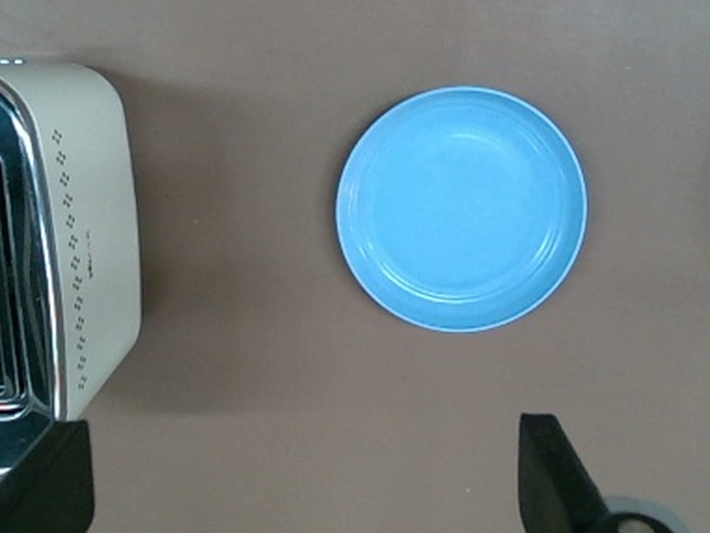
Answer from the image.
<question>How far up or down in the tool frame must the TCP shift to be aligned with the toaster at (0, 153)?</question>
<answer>It's 4.5 cm up in the gripper's frame.</answer>
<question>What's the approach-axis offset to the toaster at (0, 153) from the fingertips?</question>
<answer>It's 24.3 cm.</answer>
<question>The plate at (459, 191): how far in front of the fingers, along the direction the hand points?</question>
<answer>Roughly 42.3 cm ahead of the tips.</answer>
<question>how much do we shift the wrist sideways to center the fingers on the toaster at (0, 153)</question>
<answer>Maybe 18.9 cm to the left.</answer>
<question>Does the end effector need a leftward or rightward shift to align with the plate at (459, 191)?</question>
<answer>Easy: right.</answer>
